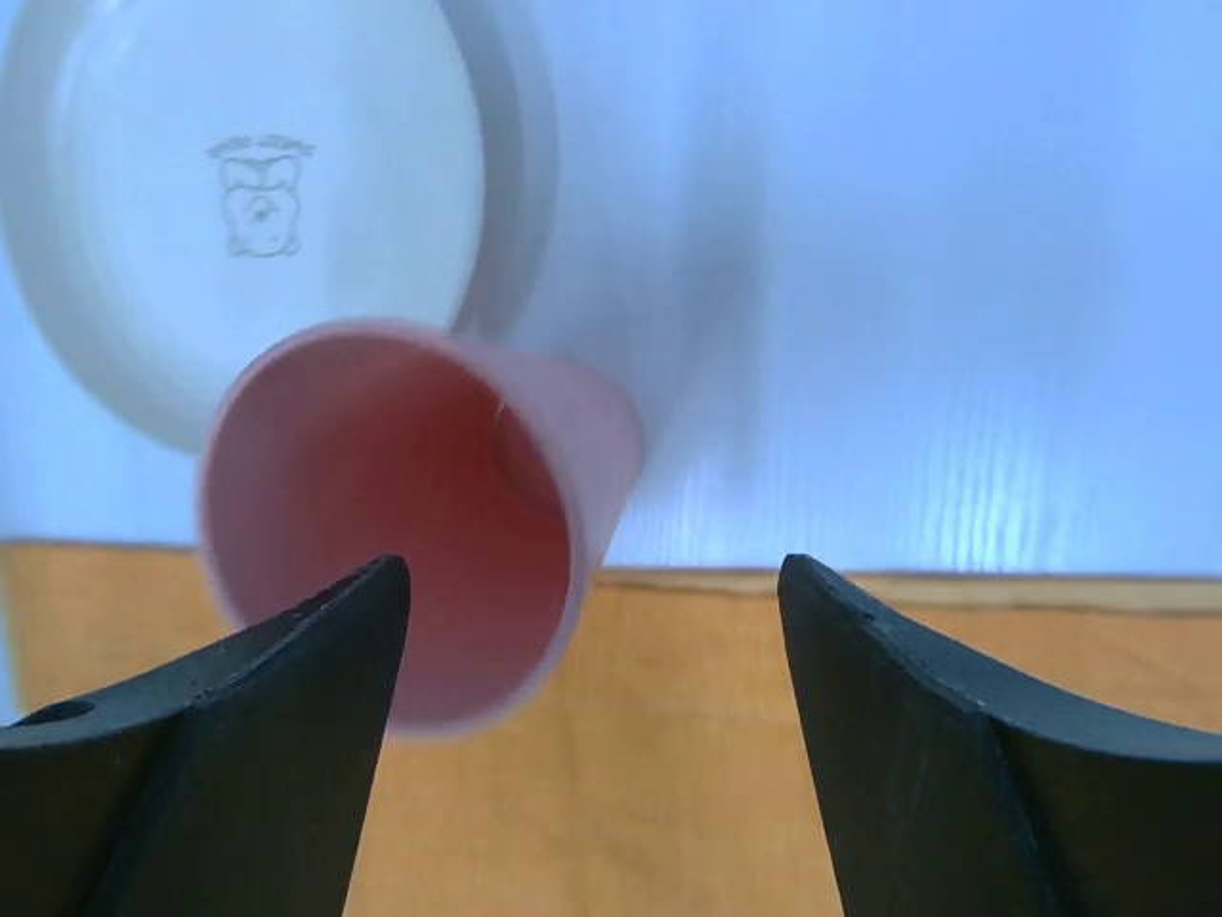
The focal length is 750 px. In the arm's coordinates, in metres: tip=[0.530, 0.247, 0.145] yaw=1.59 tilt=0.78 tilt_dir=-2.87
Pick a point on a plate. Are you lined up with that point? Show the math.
Plate: at (346, 115)
Spot straight below the gripper: (678, 482)
Offset right in the picture ~ -0.124 m
Offset up in the picture ~ 0.132 m
Picture right, in the arm's axes = (cos(yaw), sin(yaw)) = (cos(1.59), sin(1.59)) = (-0.019, 1.000)
Picture up, in the arm's axes = (-sin(yaw), cos(yaw)) = (-1.000, -0.019)
Move = offset right * picture right + offset up * picture up = -0.124 * (-0.019, 1.000) + 0.132 * (-1.000, -0.019) = (-0.130, -0.127) m
Target = tip + move = (0.530, 0.247) + (-0.130, -0.127) = (0.400, 0.120) m
Length of the move = sqrt((-0.130)**2 + (-0.127)**2) = 0.182 m
Lined up (within 0.02 m)? 0.182 >= 0.02, so no
